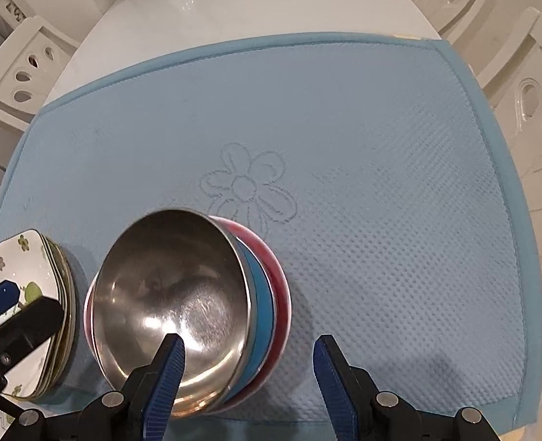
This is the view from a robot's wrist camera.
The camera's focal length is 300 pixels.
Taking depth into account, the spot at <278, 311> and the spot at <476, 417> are 12 cm apart.
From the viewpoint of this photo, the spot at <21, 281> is 26 cm away.
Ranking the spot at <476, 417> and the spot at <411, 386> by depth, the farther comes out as the spot at <411, 386>.
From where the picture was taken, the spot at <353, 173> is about 27 cm away.
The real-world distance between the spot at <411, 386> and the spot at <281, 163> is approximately 23 cm.
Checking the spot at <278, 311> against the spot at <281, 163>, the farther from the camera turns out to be the spot at <281, 163>.
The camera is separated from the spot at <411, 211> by 25 cm.
